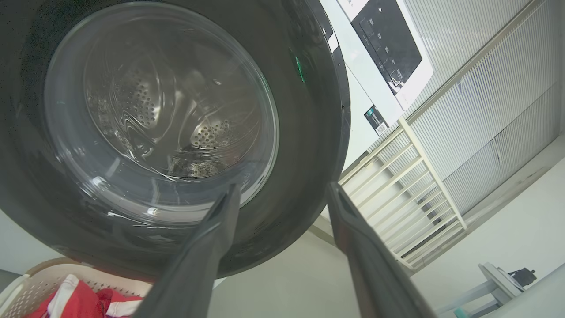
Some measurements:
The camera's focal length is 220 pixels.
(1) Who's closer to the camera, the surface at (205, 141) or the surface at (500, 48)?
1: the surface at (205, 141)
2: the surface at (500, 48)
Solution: 1
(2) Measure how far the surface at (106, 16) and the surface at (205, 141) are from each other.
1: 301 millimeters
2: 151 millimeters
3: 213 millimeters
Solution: 3
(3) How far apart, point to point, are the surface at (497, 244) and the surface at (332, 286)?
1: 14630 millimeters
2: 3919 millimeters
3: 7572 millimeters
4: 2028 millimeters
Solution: 4
